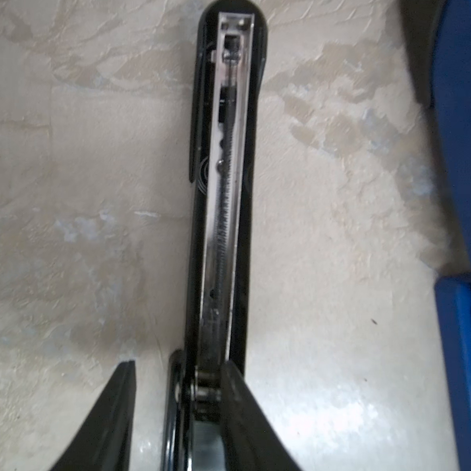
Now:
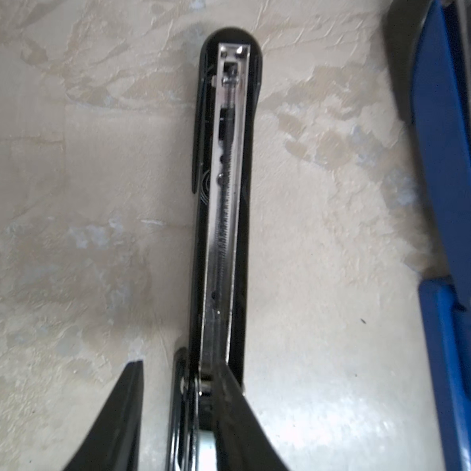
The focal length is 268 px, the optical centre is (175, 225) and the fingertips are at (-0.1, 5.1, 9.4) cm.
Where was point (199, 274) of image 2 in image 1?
[196, 270]
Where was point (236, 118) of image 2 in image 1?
[238, 98]
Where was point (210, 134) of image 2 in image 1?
[209, 117]
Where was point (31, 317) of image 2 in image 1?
[16, 316]
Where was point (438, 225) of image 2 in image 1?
[458, 218]
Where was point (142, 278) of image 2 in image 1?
[135, 275]
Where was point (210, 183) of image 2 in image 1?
[209, 171]
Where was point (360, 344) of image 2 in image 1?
[371, 346]
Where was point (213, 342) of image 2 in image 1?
[212, 344]
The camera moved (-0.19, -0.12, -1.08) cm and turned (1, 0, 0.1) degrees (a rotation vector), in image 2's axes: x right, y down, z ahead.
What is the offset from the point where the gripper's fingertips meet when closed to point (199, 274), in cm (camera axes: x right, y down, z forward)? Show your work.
In image 1: (196, 270)
Lens distortion: small
Corrected for the turn = (196, 270) rotated by (-1, 0, -0.1) degrees = (196, 275)
Disparity in x = 196 - 199 = -3 px, too small to triangulate
Estimated depth ≈ 11.8 cm
Right of the camera ≈ 1.1 cm
Down from the camera ≈ 2.0 cm
From the fingertips = (right, down, depth) - fingertips = (1.1, 2.0, 11.8) - (-0.1, 5.1, 9.4) = (1.2, -3.1, 2.4) cm
Is that point where the fingertips would close? no
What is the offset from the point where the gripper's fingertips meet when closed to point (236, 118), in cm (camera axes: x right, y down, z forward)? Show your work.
In image 1: (238, 98)
Lens distortion: small
Corrected for the turn = (238, 98) rotated by (-1, 0, -0.1) degrees = (237, 104)
Disparity in y = 104 - 118 = -14 px
Pixels from centre = 104 - 225 = -121 px
Depth = (focal length · move down - pixels from centre · move ahead) / disparity = (268 · (-0.12) - (-121) · (-1.08)) / (-14) = (-32.16 - 130.68) / (-14) = -162.84 / (-14) = 11.6 cm
Right of the camera ≈ 2.7 cm
Down from the camera ≈ -4.3 cm
From the fingertips = (right, down, depth) - fingertips = (2.7, -4.3, 11.6) - (-0.1, 5.1, 9.4) = (2.8, -9.4, 2.2) cm
Is that point where the fingertips would close? no
